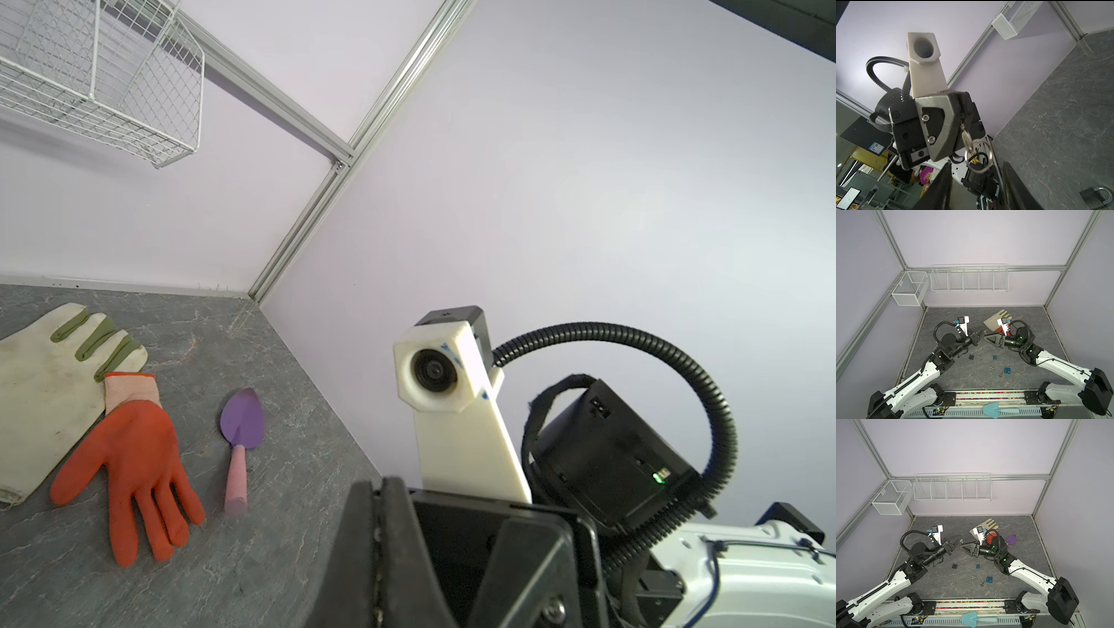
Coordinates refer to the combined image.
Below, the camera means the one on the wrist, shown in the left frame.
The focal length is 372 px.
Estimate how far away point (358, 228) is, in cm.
83.9
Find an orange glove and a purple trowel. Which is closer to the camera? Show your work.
Orange glove: pixel (142, 453), depth ≈ 42.2 cm
Purple trowel: pixel (242, 424), depth ≈ 56.8 cm
Depths: 42.2 < 56.8
Closer: orange glove
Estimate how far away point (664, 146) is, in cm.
60.8
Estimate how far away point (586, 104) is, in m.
0.661
